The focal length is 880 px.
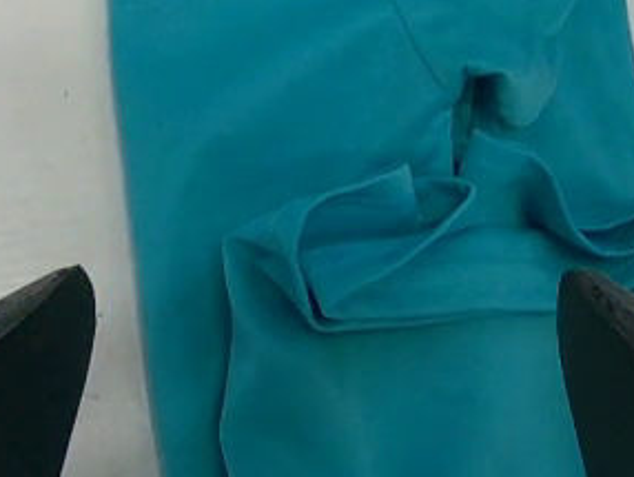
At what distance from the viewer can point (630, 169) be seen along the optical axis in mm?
348

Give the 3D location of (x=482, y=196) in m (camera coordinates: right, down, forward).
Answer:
(0.055, -0.014, 0.291)

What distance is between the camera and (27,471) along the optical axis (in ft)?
0.408

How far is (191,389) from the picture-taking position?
0.862 ft

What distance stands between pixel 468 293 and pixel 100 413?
0.117 metres

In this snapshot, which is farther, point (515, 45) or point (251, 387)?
point (515, 45)

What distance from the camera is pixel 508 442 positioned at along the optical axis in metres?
0.289

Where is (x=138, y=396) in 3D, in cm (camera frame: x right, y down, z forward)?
(-5.3, 4.6, 26.3)

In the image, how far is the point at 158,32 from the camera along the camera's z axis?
280mm

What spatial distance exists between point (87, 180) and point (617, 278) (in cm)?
18.2

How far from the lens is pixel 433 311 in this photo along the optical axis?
266 millimetres

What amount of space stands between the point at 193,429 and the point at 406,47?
141mm

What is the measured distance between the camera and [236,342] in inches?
10.02

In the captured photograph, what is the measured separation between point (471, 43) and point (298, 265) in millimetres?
110

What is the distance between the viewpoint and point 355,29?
0.289m

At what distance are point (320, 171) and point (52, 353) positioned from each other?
15.7 centimetres

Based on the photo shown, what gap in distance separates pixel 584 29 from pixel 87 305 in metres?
0.269

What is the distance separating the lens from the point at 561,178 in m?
0.328

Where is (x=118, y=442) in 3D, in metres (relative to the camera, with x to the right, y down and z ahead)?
(-0.057, 0.059, 0.259)

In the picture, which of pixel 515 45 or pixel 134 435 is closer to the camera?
pixel 134 435
